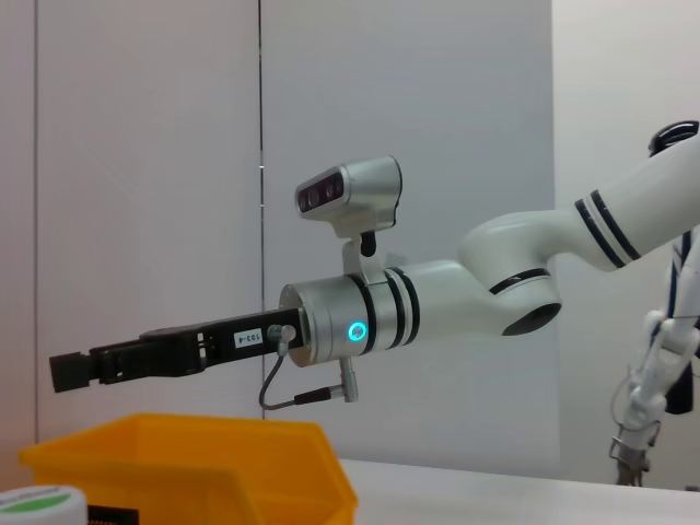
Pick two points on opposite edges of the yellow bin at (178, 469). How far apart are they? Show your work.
Actual span ~ 23.2 cm
Opposite edges: (33, 469), (341, 469)
Apparent span = 341 - 33 = 308 px
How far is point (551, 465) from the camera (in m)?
0.82
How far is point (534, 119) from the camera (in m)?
0.83
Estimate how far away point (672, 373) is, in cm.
180.4
